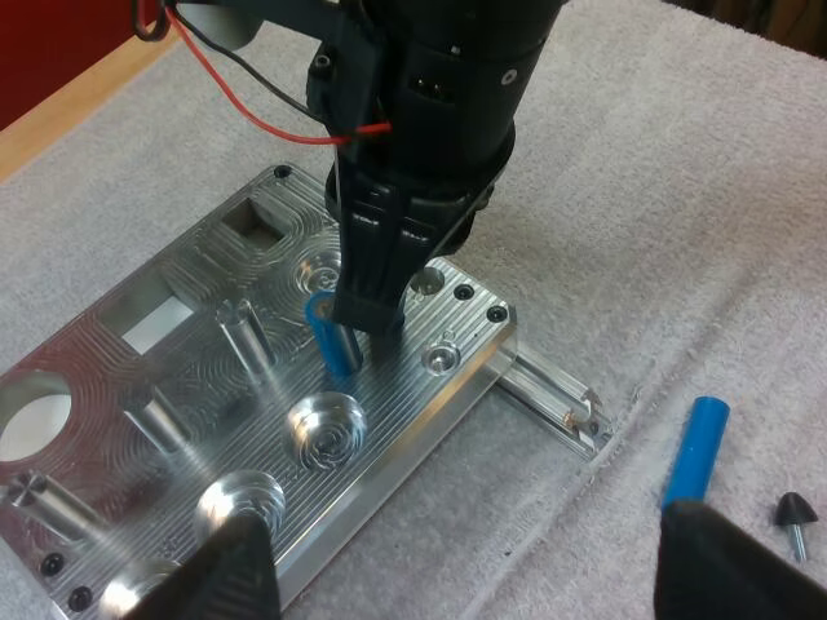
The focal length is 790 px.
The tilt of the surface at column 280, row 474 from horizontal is 1°.
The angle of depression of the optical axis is 55°.
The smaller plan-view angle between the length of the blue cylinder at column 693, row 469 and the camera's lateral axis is 65°.
